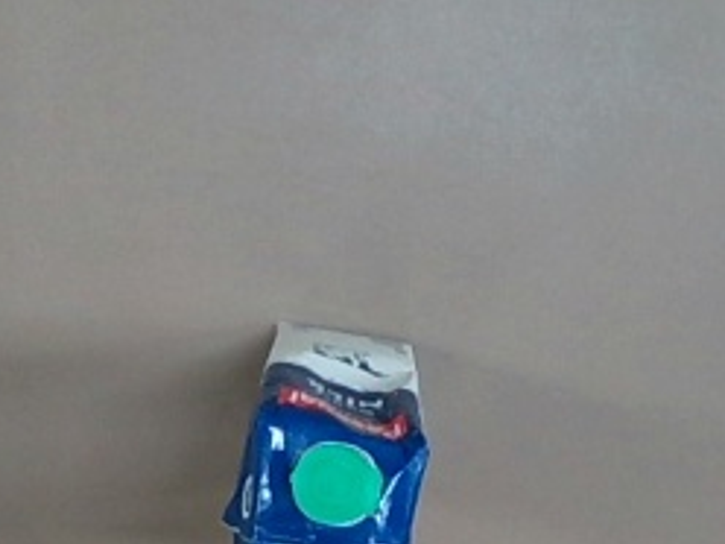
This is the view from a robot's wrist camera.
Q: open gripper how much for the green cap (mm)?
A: Roughly 35 millimeters
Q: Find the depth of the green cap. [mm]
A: Roughly 437 millimeters
